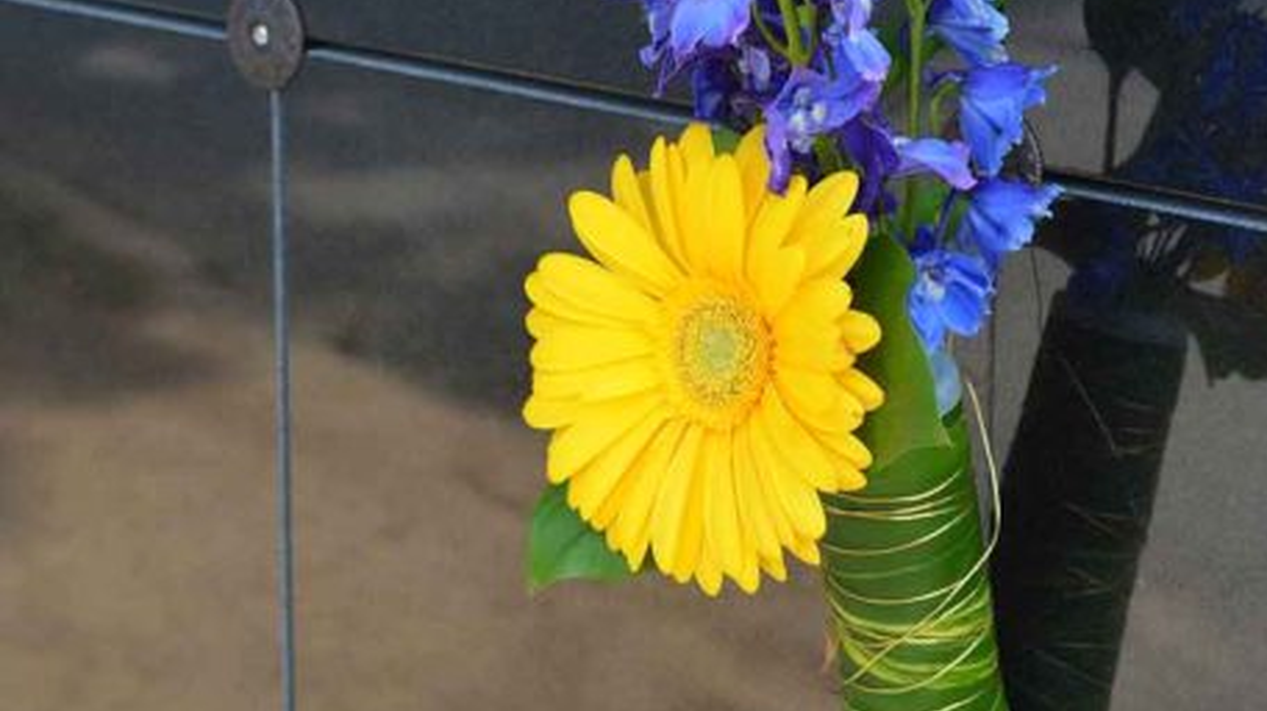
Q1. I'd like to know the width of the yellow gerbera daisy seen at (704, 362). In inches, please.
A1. It measures about 4.1 in.

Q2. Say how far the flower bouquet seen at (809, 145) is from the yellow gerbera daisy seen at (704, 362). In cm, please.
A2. They're about 5.7 cm apart.

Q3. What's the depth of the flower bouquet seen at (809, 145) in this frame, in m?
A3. It's about 1.010 m away.

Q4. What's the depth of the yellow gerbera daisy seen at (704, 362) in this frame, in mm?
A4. Depth: 996 mm.

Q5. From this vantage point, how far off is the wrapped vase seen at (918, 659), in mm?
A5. Close to 1105 mm.

